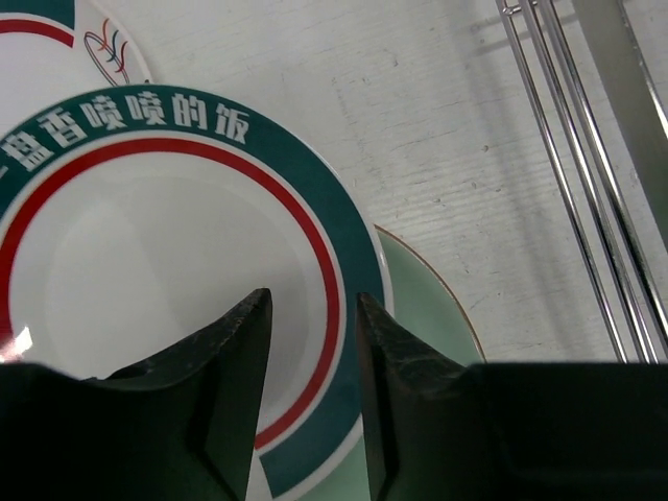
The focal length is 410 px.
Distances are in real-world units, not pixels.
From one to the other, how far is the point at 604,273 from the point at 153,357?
0.201 meters

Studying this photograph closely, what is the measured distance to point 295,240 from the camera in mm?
171

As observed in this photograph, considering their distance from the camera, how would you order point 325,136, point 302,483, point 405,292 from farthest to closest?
point 325,136
point 405,292
point 302,483

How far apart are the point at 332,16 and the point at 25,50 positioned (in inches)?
6.74

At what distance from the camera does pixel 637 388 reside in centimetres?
3.2

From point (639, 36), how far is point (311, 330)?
0.676 ft

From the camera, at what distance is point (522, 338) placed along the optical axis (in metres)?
0.198

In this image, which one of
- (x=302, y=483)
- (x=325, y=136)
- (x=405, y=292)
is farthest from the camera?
(x=325, y=136)

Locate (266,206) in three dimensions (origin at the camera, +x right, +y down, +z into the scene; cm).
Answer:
(-2.4, -2.0, 16.9)

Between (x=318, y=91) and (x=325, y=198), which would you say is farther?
(x=318, y=91)

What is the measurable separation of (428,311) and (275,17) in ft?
0.565

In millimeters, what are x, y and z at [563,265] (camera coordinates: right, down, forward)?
(114, 5, 196)

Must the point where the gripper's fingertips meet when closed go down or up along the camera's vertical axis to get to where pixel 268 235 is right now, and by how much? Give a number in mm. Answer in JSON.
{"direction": "up", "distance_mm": 25}

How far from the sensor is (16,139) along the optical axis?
0.169m

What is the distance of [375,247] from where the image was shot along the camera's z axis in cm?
16.8

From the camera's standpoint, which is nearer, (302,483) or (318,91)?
(302,483)

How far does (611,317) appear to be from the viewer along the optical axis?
7.43 inches

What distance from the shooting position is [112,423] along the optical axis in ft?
0.159

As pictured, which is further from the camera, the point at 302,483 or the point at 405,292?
the point at 405,292

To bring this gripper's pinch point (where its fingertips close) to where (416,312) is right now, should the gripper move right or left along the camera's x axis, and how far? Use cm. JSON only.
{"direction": "right", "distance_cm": 4.7}

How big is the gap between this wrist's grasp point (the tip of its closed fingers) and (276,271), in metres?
0.029

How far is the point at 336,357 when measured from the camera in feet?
0.563

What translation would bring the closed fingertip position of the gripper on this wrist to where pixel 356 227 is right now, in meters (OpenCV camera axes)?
(0.018, -0.028, 0.019)

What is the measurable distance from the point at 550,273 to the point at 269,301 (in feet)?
0.451

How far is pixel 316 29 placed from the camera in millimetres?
213

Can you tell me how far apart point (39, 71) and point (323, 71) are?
0.519ft

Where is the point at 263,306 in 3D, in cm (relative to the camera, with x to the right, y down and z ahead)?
(-2.0, 1.7, 13.4)
